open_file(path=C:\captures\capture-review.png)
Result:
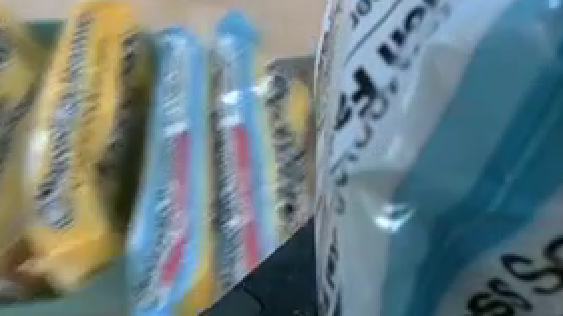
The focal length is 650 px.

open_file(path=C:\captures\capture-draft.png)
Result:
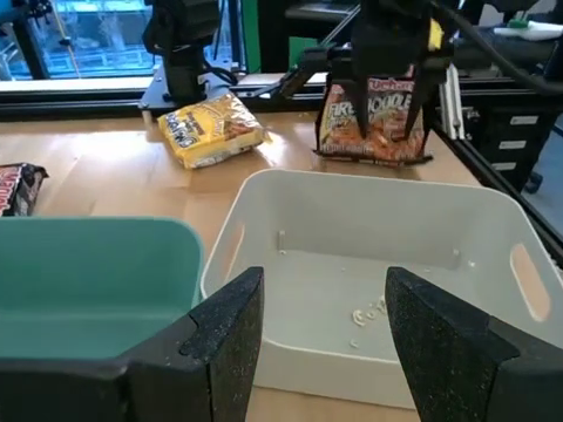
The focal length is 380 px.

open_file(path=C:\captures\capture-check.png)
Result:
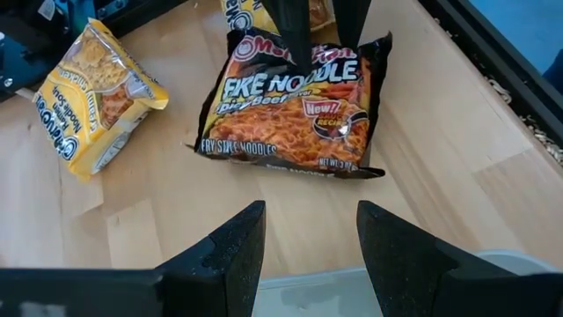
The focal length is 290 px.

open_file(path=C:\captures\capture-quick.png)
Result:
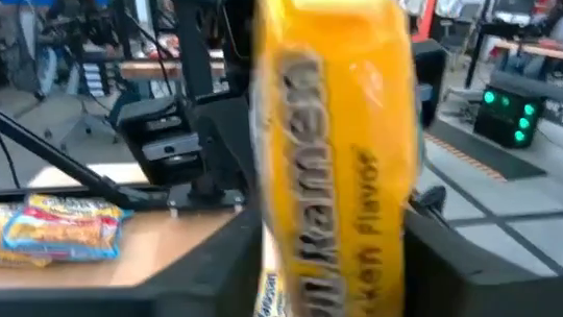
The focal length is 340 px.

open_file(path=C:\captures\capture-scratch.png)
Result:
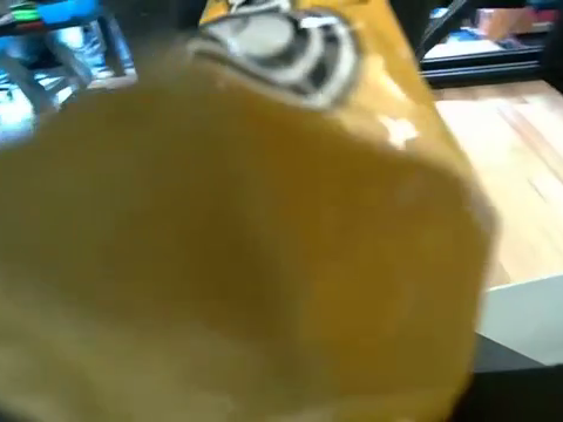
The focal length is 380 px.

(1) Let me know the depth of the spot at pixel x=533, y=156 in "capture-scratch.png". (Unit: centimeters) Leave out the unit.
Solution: 43.2
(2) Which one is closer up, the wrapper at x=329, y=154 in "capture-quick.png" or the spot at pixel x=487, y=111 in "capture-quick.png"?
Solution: wrapper at x=329, y=154 in "capture-quick.png"
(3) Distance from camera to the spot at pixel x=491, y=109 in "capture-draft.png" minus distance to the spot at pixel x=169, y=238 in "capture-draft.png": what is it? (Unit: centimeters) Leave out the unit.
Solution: 33.9
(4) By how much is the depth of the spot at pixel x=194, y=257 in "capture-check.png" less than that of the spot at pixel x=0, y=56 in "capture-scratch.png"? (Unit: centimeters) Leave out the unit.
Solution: 223.4
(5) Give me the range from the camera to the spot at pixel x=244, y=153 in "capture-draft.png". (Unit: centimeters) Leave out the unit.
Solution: 48.1
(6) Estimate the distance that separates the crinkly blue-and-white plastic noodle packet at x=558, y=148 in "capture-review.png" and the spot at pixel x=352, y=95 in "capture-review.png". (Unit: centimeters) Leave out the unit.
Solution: 2.4
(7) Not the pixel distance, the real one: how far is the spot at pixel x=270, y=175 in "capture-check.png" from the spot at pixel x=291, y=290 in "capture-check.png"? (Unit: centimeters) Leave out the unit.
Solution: 8.7
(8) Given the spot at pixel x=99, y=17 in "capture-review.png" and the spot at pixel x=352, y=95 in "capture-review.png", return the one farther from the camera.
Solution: spot at pixel x=99, y=17 in "capture-review.png"
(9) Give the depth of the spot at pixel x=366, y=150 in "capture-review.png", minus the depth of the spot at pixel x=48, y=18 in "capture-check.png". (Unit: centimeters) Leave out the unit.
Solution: -24.0
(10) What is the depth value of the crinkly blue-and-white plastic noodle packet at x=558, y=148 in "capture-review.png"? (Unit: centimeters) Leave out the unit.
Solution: 4.8
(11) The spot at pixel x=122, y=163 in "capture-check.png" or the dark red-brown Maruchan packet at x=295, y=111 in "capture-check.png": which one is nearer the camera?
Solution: dark red-brown Maruchan packet at x=295, y=111 in "capture-check.png"
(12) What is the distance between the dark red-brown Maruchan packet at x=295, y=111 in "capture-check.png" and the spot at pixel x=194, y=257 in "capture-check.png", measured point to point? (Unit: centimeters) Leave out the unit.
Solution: 15.5
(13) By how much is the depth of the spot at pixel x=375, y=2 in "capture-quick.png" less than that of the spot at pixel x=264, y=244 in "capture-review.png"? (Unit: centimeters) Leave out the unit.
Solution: 17.4
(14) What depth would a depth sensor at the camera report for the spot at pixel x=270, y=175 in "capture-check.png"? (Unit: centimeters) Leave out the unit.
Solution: 22.9
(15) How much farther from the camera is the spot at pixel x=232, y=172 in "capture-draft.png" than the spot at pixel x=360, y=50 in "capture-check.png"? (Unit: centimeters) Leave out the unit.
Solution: 22.7
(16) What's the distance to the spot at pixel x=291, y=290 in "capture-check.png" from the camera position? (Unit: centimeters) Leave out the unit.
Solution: 19.4
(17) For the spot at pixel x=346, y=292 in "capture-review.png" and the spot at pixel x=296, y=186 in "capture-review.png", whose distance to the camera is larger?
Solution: spot at pixel x=296, y=186 in "capture-review.png"
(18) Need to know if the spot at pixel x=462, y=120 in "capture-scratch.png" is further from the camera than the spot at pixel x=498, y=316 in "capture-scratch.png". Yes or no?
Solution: yes
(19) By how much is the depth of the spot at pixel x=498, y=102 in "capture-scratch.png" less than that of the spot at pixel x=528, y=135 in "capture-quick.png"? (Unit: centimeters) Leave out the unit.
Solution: 213.7
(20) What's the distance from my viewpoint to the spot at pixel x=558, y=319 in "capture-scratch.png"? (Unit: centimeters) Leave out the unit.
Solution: 24.8
